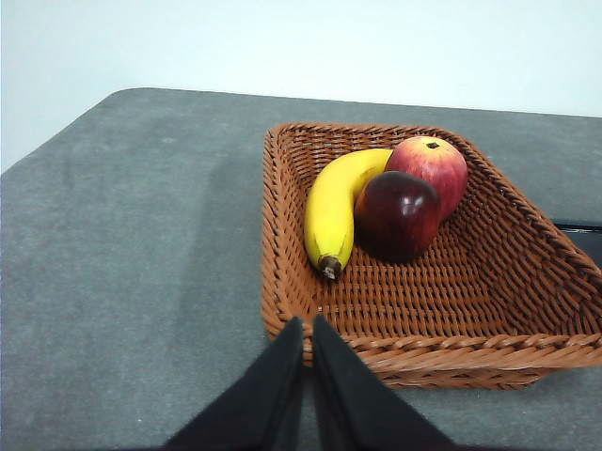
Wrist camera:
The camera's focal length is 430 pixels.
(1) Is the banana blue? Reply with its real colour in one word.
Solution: Yellow
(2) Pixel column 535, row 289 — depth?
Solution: The camera is 27.3 cm from pixel column 535, row 289.
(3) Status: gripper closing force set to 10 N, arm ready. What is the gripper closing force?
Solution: 10 N
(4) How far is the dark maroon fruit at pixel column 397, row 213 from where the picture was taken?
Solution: It's 30.0 cm away.
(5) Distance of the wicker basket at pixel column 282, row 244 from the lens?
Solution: Approximately 24.3 cm.
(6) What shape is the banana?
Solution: Long and curved
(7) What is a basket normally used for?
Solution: Holding or carrying things
